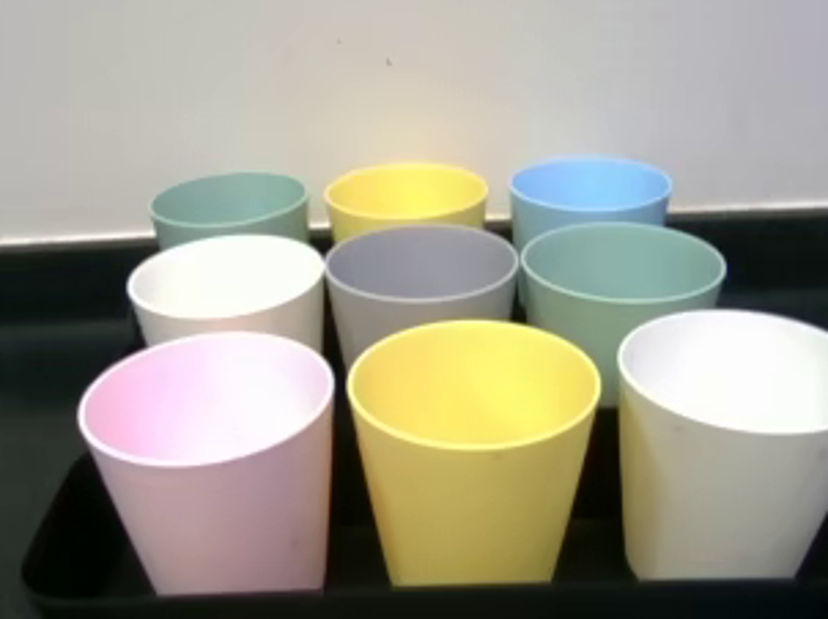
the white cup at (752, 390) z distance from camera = 28.7 centimeters.
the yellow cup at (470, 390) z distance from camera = 30.2 centimeters.
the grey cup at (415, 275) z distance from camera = 37.0 centimeters.
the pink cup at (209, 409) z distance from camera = 30.7 centimeters.
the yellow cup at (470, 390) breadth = 6.5 centimeters.
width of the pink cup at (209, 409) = 6.7 centimeters.
